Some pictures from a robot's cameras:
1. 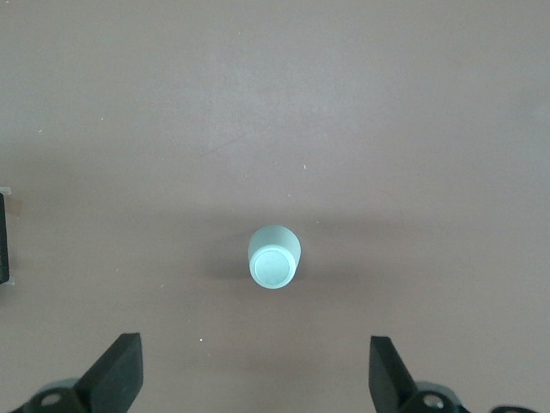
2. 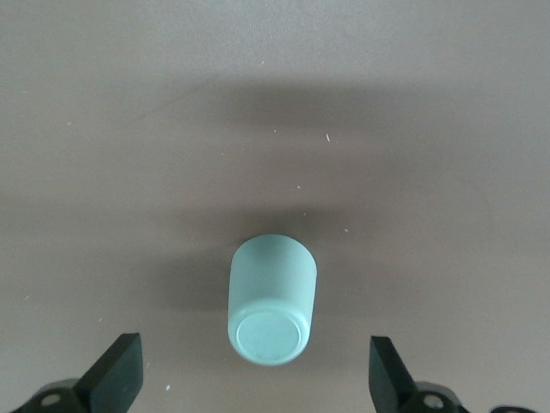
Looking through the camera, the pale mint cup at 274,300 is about 26.2 centimetres away.
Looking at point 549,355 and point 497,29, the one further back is point 549,355.
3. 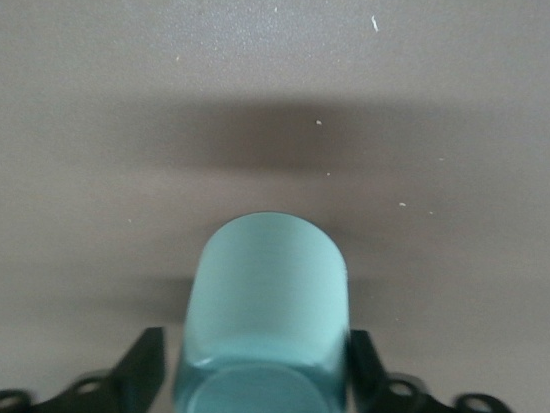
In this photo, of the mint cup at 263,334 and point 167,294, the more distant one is point 167,294.
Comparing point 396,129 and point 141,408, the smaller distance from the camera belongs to point 141,408.
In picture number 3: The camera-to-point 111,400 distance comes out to 10.9 centimetres.
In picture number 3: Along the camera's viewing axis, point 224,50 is 15.9 centimetres out.
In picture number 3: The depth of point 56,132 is 17.4 centimetres.
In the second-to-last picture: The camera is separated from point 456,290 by 34.0 centimetres.
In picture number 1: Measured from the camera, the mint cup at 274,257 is 47.5 centimetres away.
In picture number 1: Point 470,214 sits 54.3 centimetres from the camera.
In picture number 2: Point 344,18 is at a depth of 25.9 centimetres.
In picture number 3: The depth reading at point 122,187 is 18.2 centimetres.
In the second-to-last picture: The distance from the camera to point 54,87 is 28.6 centimetres.
